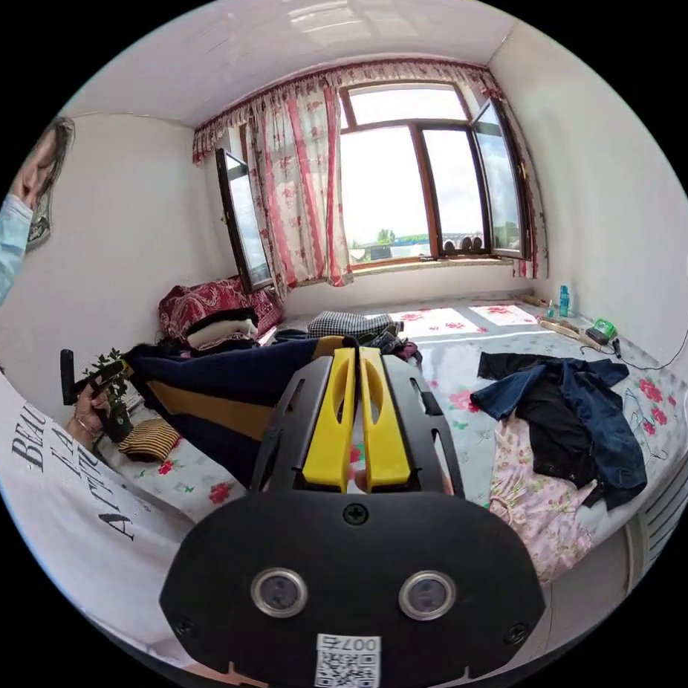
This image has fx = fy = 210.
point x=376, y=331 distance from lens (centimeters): 77.2
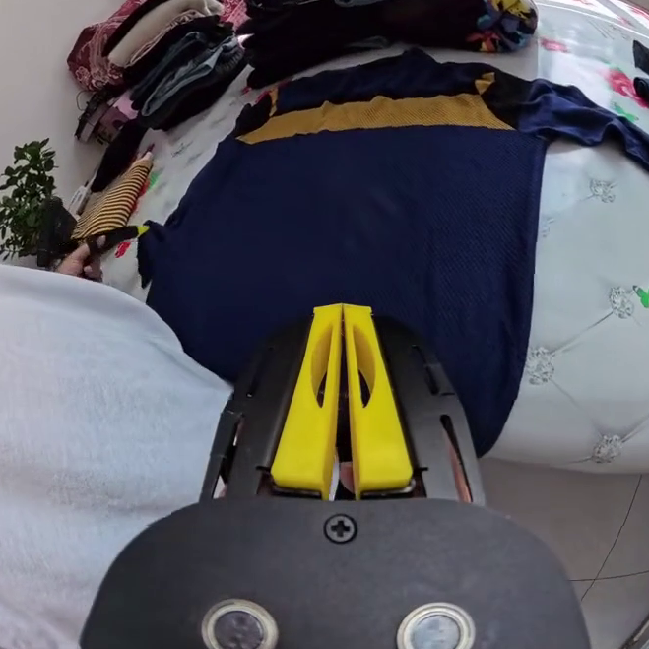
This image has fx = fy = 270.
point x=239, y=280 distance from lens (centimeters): 35.1
